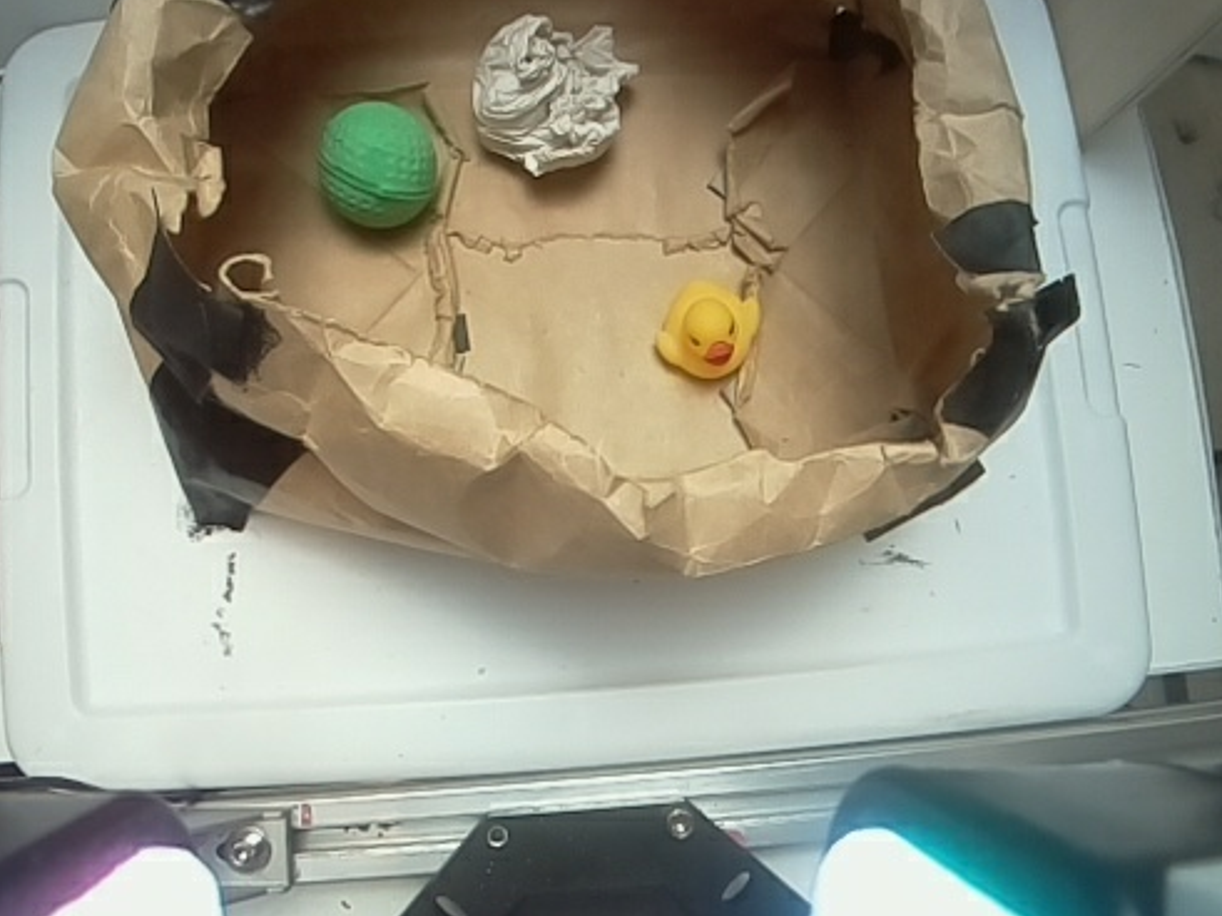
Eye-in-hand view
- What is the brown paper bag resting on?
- A white plastic surface
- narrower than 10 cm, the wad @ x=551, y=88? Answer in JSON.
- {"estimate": true}
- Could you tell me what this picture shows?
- An open brown paper bag patched with black tape sits on a white plastic surface, holding a green ball, a crumpled piece of white paper and a yellow rubber duck.
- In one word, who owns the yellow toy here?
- Unknown
